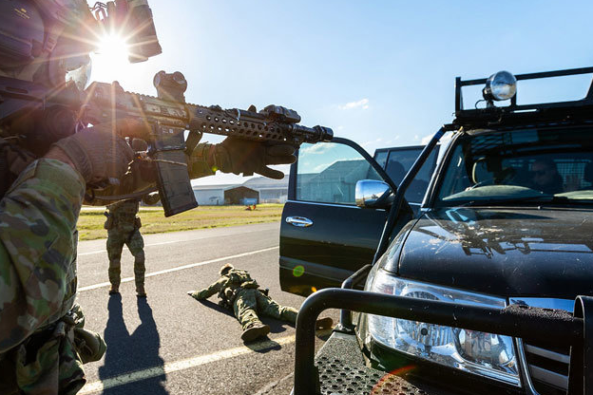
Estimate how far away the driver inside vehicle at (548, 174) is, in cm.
255.3
